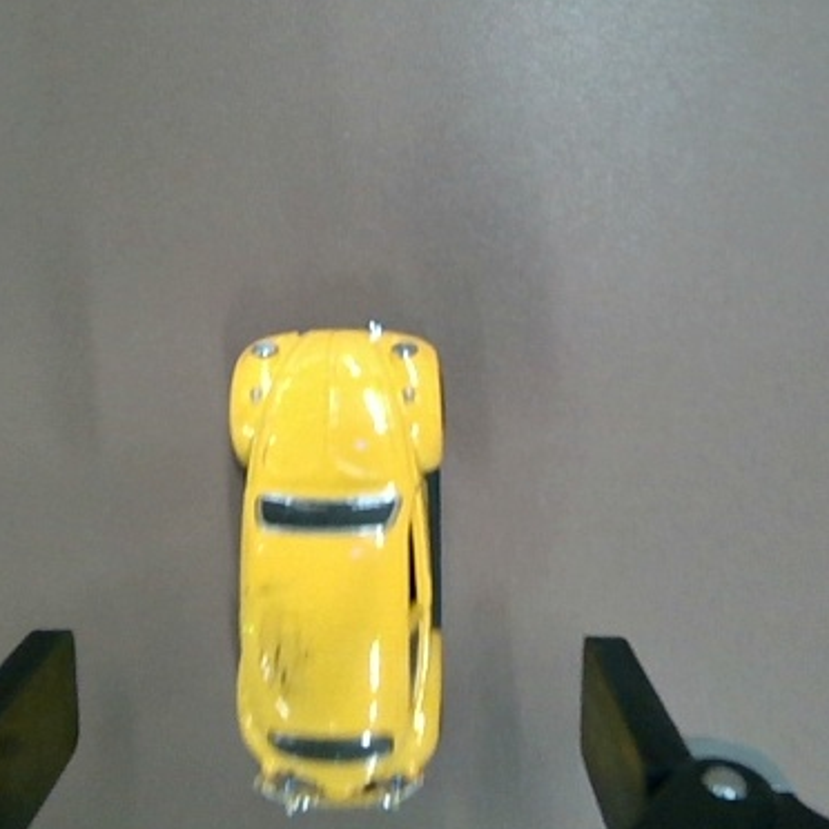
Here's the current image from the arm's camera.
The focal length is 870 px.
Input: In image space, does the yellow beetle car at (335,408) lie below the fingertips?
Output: No.
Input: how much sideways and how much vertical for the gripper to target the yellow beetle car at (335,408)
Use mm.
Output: Left 1 mm; up 45 mm.
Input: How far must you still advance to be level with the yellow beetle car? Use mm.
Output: 12 mm.
